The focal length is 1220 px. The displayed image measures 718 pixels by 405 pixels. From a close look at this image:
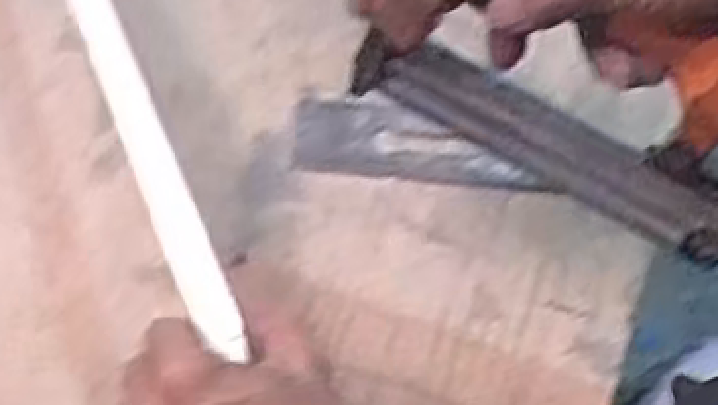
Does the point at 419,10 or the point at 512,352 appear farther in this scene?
the point at 512,352

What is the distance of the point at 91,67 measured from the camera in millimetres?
721

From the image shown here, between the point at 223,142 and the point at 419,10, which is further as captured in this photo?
the point at 223,142

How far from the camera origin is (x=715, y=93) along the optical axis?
1.689ft

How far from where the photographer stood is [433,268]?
0.70 metres

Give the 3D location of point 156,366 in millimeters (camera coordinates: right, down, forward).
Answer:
(-88, 71, 529)

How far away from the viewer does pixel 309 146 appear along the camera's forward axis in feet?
2.36

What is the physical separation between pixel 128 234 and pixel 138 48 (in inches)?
4.38

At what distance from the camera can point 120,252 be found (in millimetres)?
705

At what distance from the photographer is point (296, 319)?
2.241 feet

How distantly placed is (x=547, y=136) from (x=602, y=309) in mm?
143

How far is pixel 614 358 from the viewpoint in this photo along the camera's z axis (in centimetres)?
68.4

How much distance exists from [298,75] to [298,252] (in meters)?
0.11

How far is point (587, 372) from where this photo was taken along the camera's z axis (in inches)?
26.75

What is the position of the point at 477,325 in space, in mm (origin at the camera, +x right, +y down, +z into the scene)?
(65, 68, 689)

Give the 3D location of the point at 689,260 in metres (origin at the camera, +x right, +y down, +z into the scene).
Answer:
(0.157, 0.027, 0.601)

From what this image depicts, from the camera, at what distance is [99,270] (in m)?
0.71

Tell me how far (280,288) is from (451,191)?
11.3 centimetres

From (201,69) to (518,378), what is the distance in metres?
0.25
